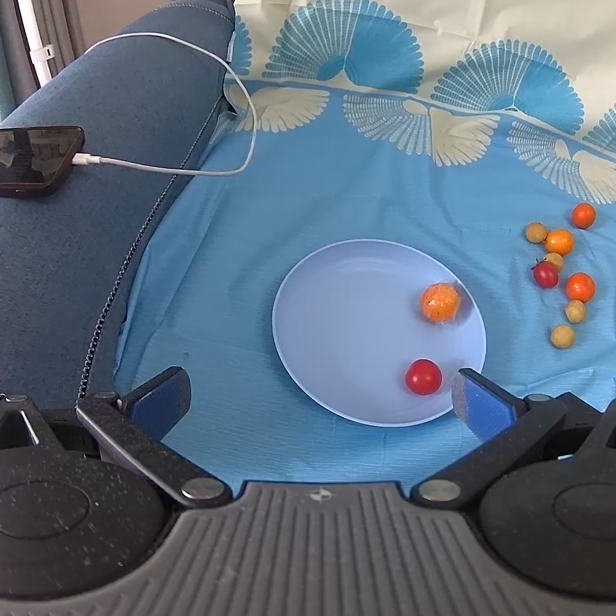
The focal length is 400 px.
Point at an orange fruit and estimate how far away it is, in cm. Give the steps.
Location: (441, 299)
Endpoints: (440, 282), (440, 322)
Span in pixels = 322 − 282 = 40 px
Physical span ≈ 3.7 cm
Depth = focal length × physical span ÷ span in pixels = 400 × 3.7 ÷ 40 = 37.0 cm
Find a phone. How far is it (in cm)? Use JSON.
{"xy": [14, 162], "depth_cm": 23.2}
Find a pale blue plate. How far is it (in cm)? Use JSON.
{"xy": [348, 323], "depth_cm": 36.3}
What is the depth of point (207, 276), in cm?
38.5
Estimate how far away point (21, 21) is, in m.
0.471
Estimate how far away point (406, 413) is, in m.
0.309
